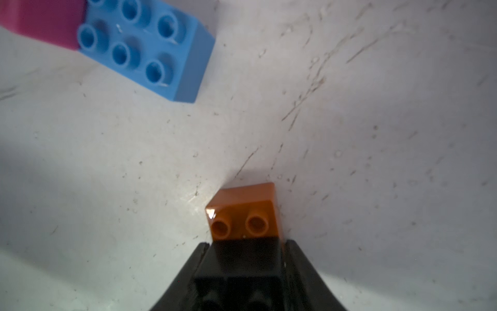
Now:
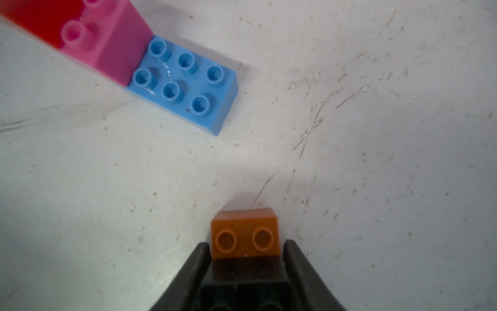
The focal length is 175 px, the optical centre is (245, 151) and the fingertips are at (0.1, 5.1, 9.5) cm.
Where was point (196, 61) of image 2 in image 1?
[146, 8]
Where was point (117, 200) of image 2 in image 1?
[110, 167]
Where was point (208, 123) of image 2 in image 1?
[169, 94]
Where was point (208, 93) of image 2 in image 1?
[166, 54]
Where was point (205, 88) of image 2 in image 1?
[162, 46]
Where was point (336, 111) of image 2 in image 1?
[345, 67]
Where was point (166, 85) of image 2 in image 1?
[115, 46]
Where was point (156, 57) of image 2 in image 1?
[98, 7]
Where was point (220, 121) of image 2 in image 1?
[193, 86]
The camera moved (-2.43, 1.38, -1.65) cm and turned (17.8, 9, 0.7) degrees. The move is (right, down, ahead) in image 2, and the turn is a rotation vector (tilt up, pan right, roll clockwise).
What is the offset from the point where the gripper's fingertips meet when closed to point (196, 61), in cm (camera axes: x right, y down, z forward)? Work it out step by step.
In image 1: (146, 8)
Lens distortion: small
Without the rotation = (146, 8) rotated by (-17.8, -9, -0.7) degrees = (127, 75)
Disparity in x = 127 - 196 = -69 px
Pixels from centre = 127 - 245 = -118 px
Depth = (focal length · move right - pixels from centre · move ahead) / disparity = (175 · (-2.43) - (-118) · (-1.65)) / (-69) = (-425.25 - 194.7) / (-69) = -619.95 / (-69) = 9.0 cm
Right of the camera ≈ -2.5 cm
Down from the camera ≈ -4.3 cm
Offset = (right, down, depth) - fingertips = (-2.5, -4.3, 9.0) - (0.1, 5.1, 9.5) = (-2.6, -9.4, -0.5) cm
Is that point where the fingertips would close? no
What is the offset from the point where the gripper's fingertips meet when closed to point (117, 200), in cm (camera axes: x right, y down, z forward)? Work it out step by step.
In image 1: (110, 167)
Lens distortion: small
Without the rotation = (110, 167) rotated by (-17.8, -9, -0.7) degrees = (44, 236)
Disparity in x = 44 - 117 = -73 px
Pixels from centre = 44 - 245 = -201 px
Depth = (focal length · move right - pixels from centre · move ahead) / disparity = (175 · (-2.43) - (-201) · (-1.65)) / (-73) = (-425.25 - 331.65) / (-73) = -756.9 / (-73) = 10.4 cm
Right of the camera ≈ -7.6 cm
Down from the camera ≈ 2.7 cm
Offset = (right, down, depth) - fingertips = (-7.6, 2.7, 10.4) - (0.1, 5.1, 9.5) = (-7.7, -2.4, 0.9) cm
Is that point where the fingertips would close? no
